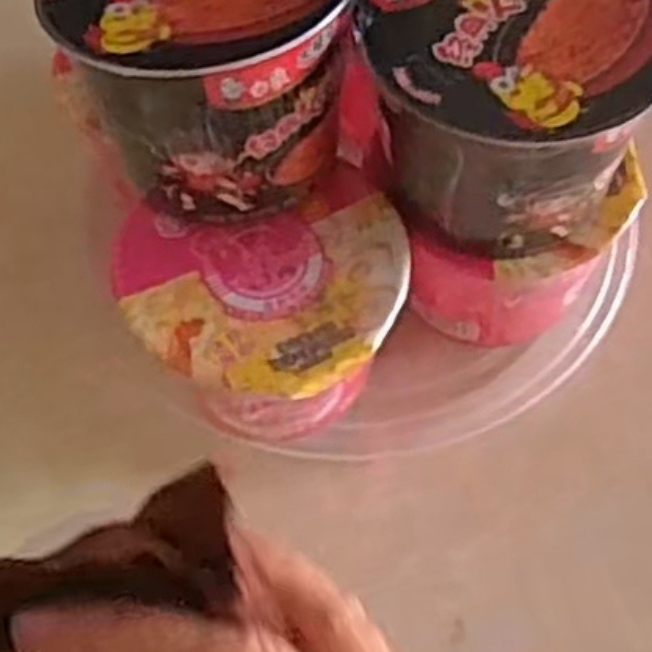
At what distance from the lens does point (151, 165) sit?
1.149ft

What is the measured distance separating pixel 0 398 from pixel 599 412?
0.773ft

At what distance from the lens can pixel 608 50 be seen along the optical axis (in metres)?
0.320

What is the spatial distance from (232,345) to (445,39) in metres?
0.117

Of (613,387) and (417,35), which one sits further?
(613,387)

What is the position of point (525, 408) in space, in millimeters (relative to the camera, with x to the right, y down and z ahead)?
(77, 32, 417)

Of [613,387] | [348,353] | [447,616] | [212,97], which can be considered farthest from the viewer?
[613,387]

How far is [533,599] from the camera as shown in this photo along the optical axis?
387 millimetres

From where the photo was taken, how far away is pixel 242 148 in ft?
1.098

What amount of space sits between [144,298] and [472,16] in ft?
0.456

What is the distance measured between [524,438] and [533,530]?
0.116ft

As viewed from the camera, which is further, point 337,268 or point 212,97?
point 337,268

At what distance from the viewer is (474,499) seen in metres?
0.403

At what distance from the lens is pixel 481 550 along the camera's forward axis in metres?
0.395

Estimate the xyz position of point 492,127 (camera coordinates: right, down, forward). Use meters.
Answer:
(0.048, -0.057, 0.308)

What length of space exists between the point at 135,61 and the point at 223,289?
0.278 feet

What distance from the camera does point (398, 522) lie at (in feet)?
1.310

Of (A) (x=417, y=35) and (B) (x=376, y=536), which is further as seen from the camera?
(B) (x=376, y=536)

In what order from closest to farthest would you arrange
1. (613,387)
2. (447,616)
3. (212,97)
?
(212,97)
(447,616)
(613,387)

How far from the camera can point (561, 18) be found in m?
0.330

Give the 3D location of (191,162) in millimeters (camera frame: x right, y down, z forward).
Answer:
(-42, -52, 341)

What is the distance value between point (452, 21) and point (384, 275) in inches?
3.36

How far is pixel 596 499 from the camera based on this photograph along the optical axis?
1.324 ft
